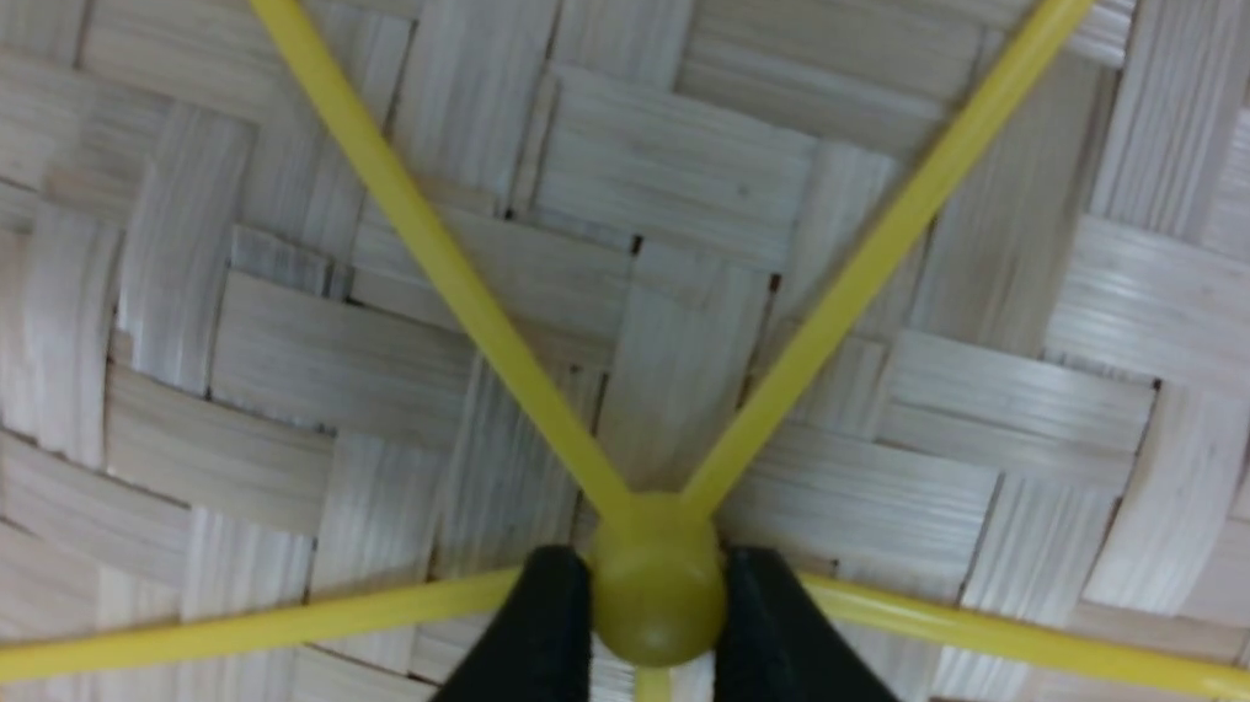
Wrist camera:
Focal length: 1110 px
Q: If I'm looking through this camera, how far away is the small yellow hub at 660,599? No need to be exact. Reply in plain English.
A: That's 0.11 m.
